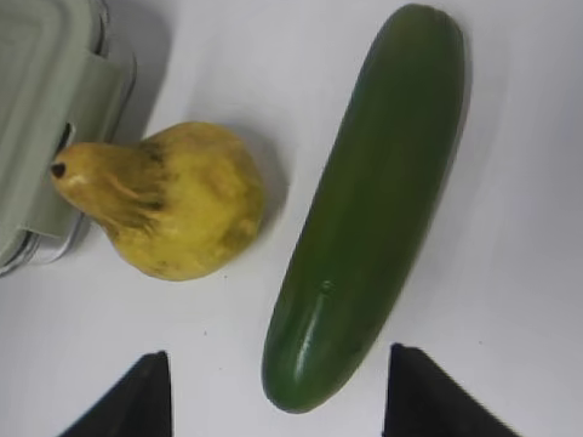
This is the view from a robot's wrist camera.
Planning a pinch grasp on the pear: how wide is it? [cm] -> about 7.3 centimetres
Guess how far the pear is from the lens. [cm] -> about 23.9 centimetres
